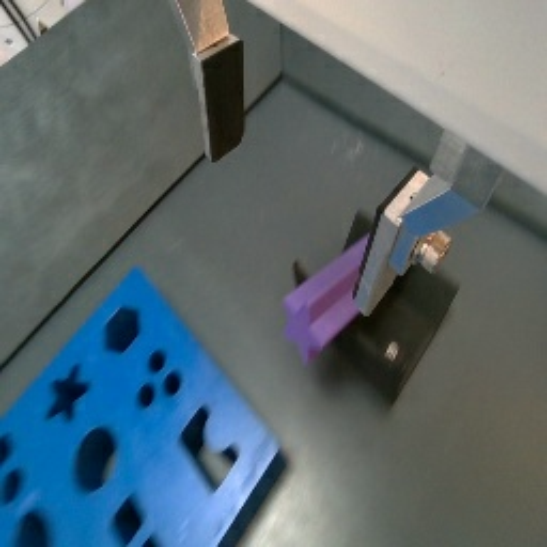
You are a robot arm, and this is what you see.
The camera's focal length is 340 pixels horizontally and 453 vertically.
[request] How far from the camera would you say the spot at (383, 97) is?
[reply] 45.4 cm.
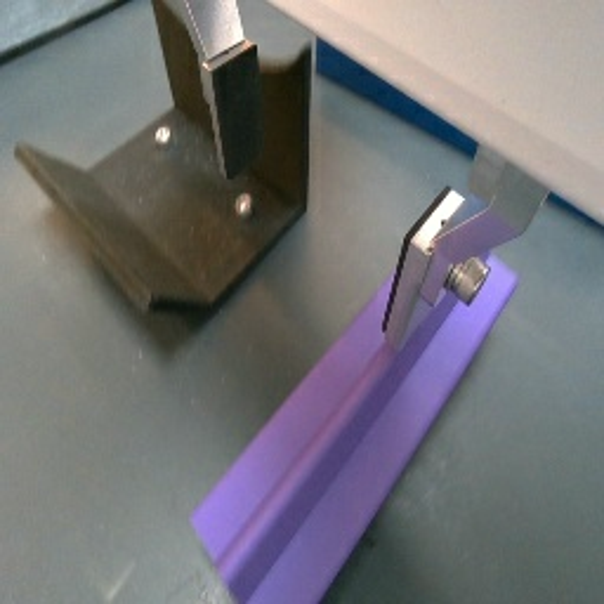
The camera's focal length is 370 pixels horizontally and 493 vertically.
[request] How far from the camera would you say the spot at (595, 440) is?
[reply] 15.9 cm.
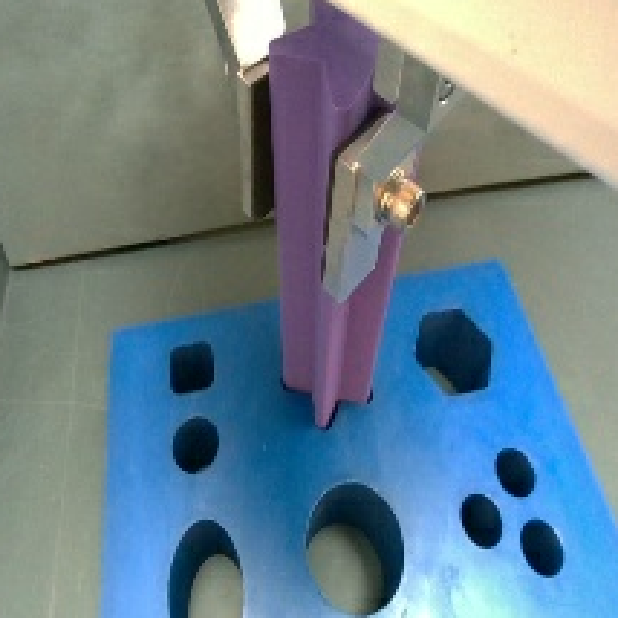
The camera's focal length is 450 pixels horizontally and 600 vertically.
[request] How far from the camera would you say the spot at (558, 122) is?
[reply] 6.6 cm.
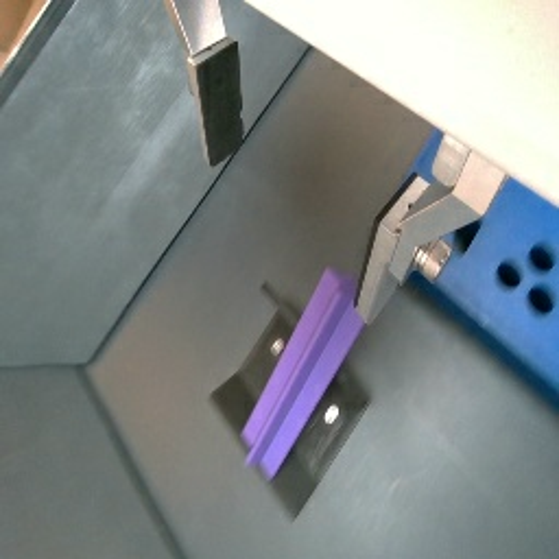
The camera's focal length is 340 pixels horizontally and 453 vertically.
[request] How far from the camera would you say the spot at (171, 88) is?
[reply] 39.7 cm.
